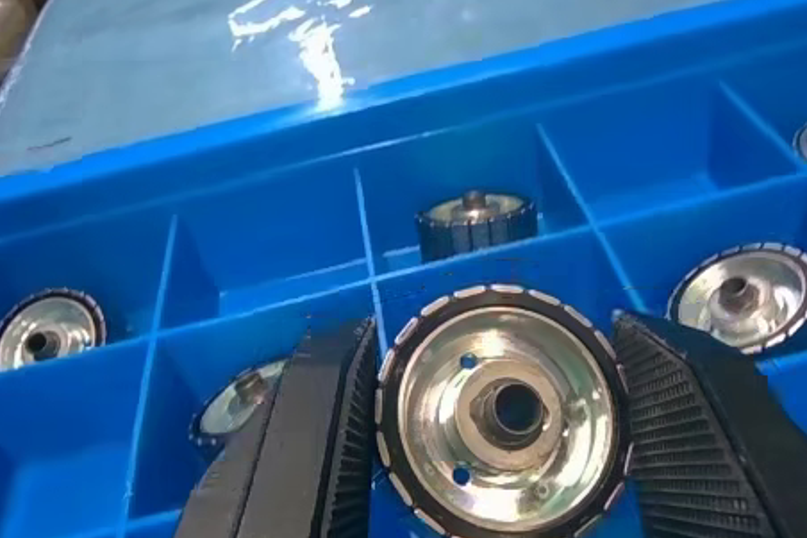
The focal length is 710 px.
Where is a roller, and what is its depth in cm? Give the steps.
Pixel: (507, 428)
Edge pixels: (380, 428), (622, 416)
Span in pixels = √((622 − 380)² + (428 − 416)²) = 242 px
True span ≈ 3.3 cm
Depth = focal length × true span / span in pixels = 710 × 3.3 / 242 = 9.7 cm
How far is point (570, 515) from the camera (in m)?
0.091
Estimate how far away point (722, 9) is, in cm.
18.3
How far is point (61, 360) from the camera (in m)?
0.160
